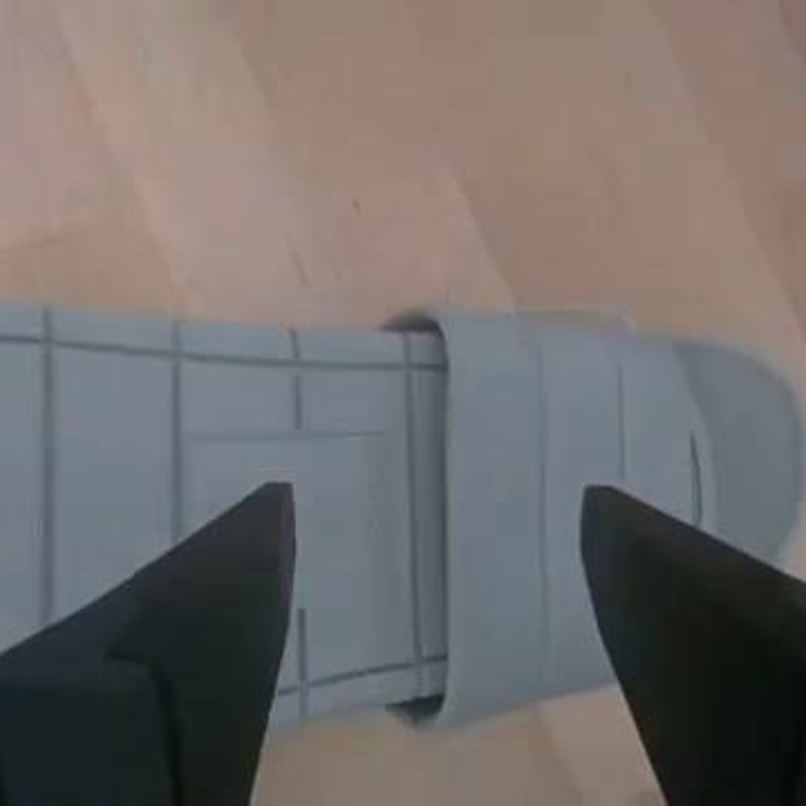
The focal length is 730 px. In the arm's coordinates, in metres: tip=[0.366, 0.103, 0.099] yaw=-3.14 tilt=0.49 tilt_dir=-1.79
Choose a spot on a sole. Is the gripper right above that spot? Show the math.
Sole: at (95, 493)
Going straight down, the gripper lands at: (402, 513)
Gap right in the picture ≈ -0.065 m
Gap up in the picture ≈ 0.004 m
Picture right, in the arm's axes = (cos(yaw), sin(yaw)) = (cos(-3.14), sin(-3.14)) = (-1.000, -0.002)
Picture up, in the arm's axes = (-sin(yaw), cos(yaw)) = (0.002, -1.000)
Move = gap right × picture right + gap up × picture up = -0.065 × (-1.000, -0.002) + 0.004 × (0.002, -1.000) = (0.065, -0.004) m
Goal = tip + move = (0.366, 0.103) + (0.065, -0.004) = (0.431, 0.099) m
Distance to move = √(0.065² + (-0.004)²) = 0.065 m
Lined up (within 0.02 m)? 0.065 ≥ 0.02, so no
